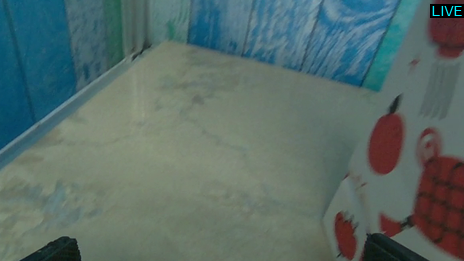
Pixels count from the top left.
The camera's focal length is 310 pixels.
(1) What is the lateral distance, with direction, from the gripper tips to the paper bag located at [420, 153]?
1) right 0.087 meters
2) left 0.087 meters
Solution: 1) right 0.087 meters
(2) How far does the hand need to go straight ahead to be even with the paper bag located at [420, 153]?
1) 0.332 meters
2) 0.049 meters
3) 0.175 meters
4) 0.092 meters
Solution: 2) 0.049 meters
